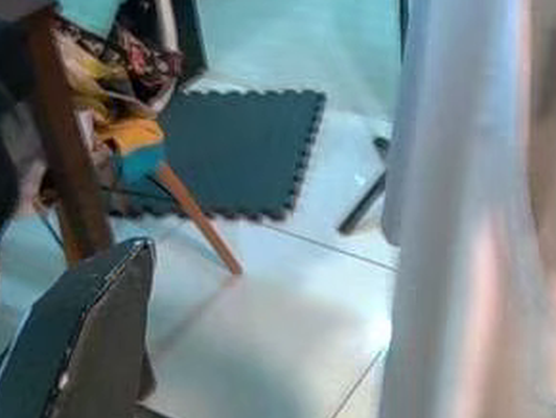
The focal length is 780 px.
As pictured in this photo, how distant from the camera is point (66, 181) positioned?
3.538ft

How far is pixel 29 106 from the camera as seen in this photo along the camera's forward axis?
100.0 centimetres

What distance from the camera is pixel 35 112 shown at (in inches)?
39.62

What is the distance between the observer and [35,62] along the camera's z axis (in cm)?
95.2

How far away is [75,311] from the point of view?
88 mm

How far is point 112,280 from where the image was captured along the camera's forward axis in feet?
0.321

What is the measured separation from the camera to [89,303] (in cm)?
9.1

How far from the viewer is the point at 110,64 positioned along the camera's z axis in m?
1.149
